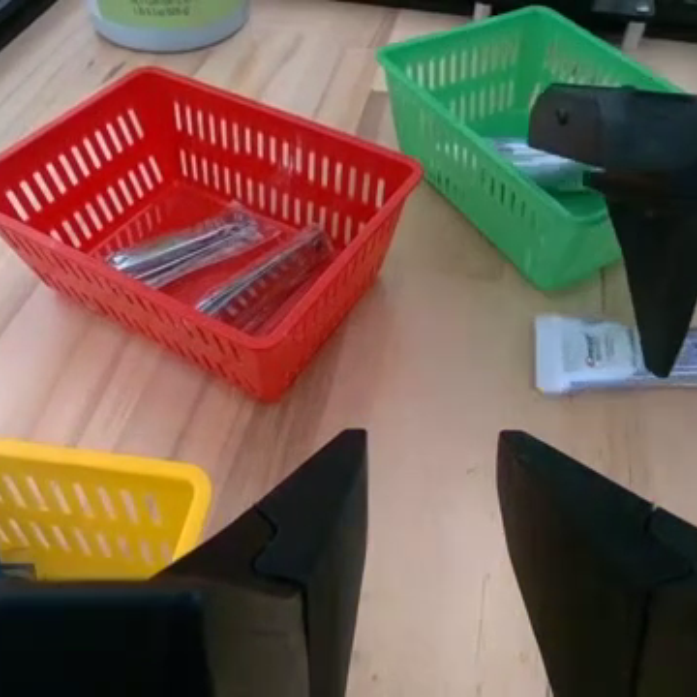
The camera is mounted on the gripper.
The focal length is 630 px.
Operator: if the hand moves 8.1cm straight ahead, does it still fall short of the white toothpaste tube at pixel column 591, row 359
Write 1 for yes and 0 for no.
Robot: 1
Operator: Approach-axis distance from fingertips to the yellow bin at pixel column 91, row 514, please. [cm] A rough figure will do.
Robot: The yellow bin at pixel column 91, row 514: 6cm.
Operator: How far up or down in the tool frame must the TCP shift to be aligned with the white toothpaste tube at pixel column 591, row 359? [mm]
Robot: Move the gripper 34mm down.
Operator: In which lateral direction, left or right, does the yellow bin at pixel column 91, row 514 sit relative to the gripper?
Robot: Looks like left.
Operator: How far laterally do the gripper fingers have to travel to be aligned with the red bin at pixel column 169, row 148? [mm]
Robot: From here, 115mm left.
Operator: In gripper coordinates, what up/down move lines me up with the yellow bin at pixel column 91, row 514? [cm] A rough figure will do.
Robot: Move 5cm down.
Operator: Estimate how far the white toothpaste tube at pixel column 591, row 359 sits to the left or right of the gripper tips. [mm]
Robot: Should be 76mm right.
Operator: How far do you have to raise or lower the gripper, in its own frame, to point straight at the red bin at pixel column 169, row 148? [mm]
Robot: Move the gripper 46mm up.
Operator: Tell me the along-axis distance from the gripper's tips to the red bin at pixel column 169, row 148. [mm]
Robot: About 229mm.
